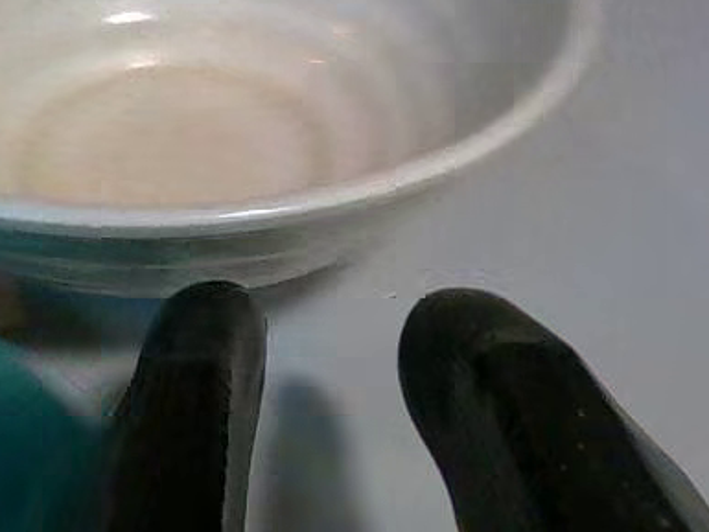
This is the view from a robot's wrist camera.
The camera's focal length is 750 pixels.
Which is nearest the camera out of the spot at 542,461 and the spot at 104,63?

The spot at 542,461

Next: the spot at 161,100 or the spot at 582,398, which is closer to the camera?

The spot at 582,398

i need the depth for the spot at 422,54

About 16.8 centimeters

